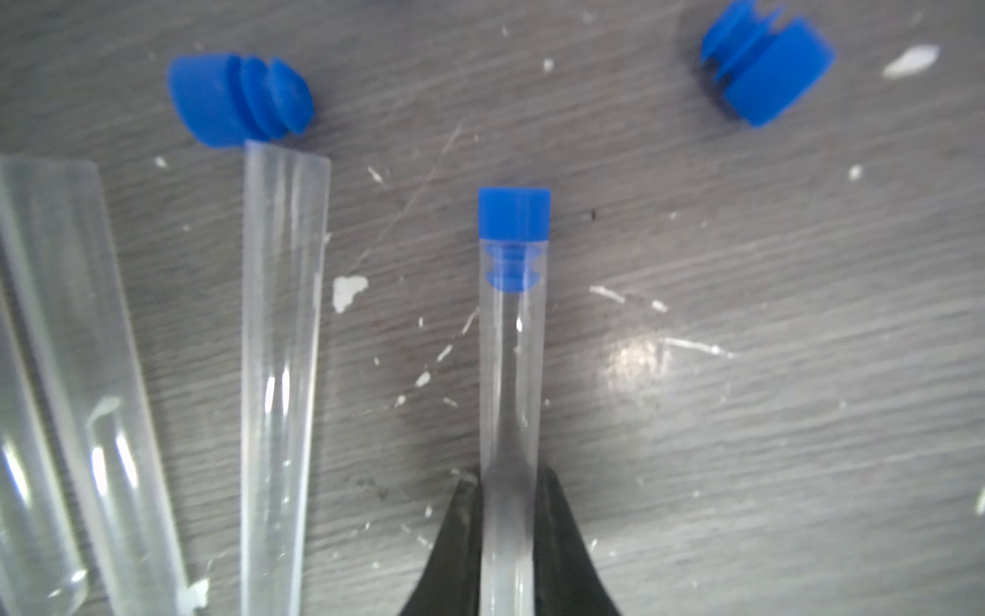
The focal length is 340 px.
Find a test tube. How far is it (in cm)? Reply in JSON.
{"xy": [285, 199], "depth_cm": 7.9}
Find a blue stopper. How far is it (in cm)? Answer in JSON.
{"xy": [237, 99], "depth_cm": 6.7}
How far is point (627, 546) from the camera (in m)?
0.10
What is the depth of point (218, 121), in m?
0.07
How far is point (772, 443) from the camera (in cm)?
9.2
